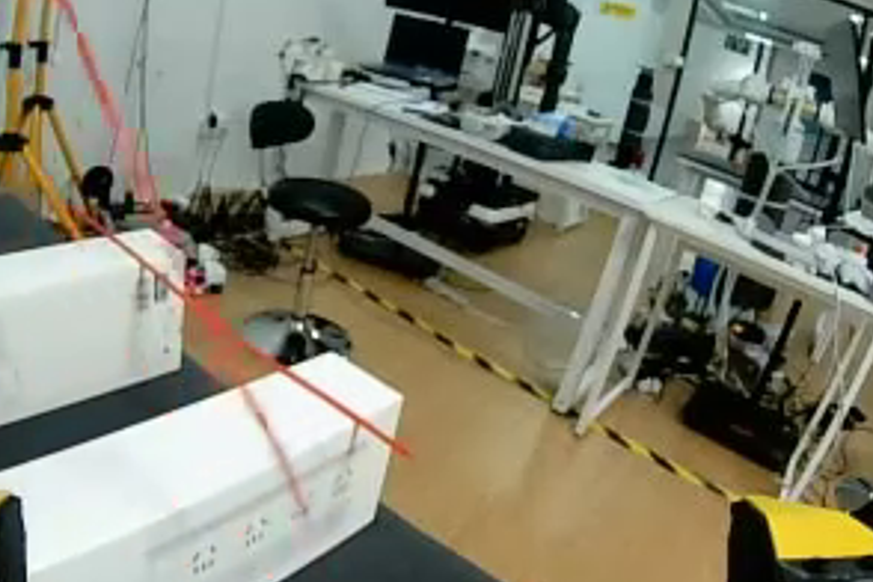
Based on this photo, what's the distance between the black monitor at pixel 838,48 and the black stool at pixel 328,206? 1675 mm.
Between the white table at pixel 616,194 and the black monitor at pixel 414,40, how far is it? 1273 mm.
